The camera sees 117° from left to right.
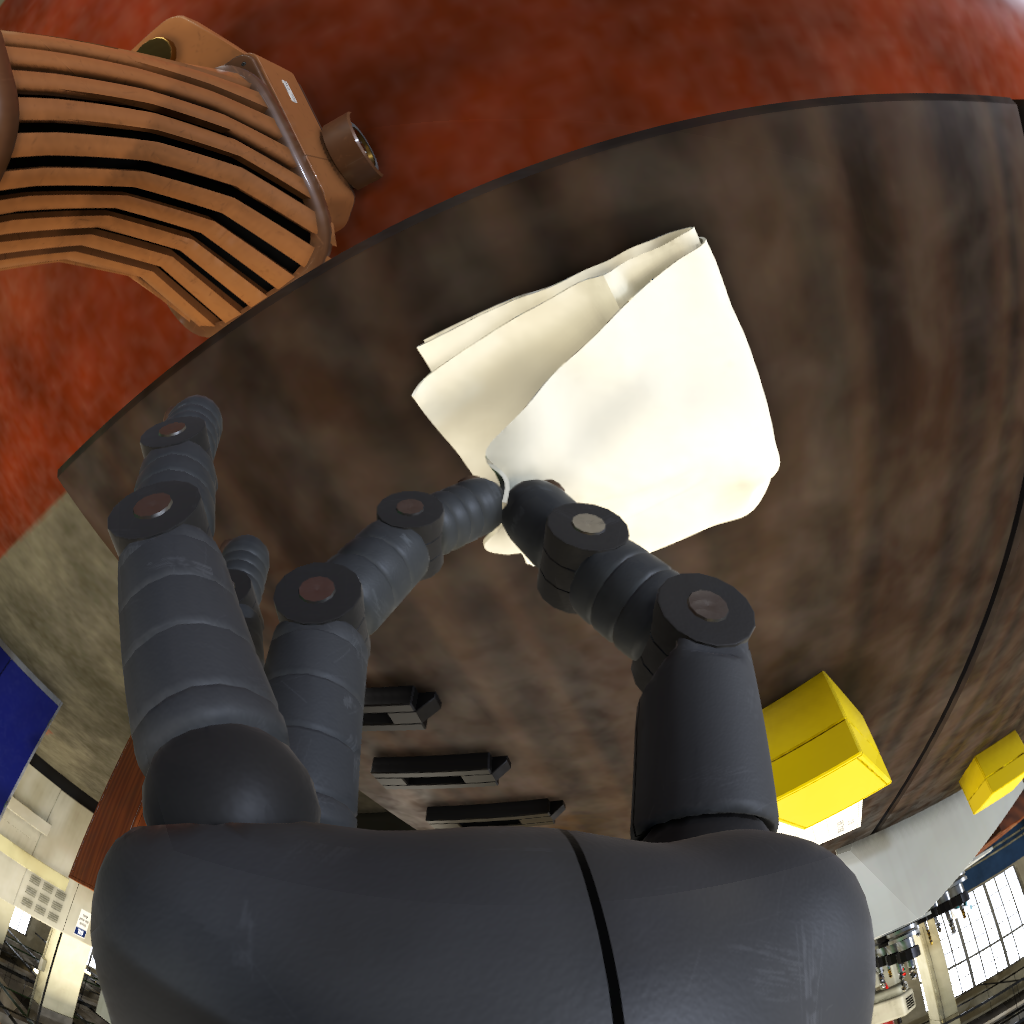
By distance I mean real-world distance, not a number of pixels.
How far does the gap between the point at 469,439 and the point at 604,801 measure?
38.2 centimetres

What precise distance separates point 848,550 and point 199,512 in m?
0.304

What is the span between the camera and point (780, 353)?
188 mm

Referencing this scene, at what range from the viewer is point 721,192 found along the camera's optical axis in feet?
0.502

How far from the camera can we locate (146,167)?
1.193 ft

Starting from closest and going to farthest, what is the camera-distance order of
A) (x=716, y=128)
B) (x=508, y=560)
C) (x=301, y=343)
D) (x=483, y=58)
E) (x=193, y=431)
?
(x=193, y=431), (x=716, y=128), (x=301, y=343), (x=508, y=560), (x=483, y=58)

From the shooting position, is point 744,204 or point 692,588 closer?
point 692,588

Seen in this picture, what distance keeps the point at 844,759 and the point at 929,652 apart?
0.493 ft

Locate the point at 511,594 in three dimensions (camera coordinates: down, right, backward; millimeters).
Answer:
(44, 0, -264)

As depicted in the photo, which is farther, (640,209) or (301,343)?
(301,343)

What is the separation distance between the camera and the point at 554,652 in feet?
0.950

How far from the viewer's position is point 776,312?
178 mm

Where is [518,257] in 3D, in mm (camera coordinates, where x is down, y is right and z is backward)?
(-96, 2, -172)

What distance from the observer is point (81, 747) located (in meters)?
2.419

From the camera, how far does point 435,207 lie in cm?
16.3

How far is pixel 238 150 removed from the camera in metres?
0.460

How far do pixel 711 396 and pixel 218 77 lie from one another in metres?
0.771

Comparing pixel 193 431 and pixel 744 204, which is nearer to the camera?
pixel 193 431

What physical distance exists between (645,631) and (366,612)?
5.5 cm

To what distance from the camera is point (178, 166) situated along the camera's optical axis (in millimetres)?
385

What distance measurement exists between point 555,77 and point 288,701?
41.57 inches

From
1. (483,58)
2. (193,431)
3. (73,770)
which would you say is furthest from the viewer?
(73,770)

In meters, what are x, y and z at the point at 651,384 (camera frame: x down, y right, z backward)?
(-0.041, 0.045, -0.153)
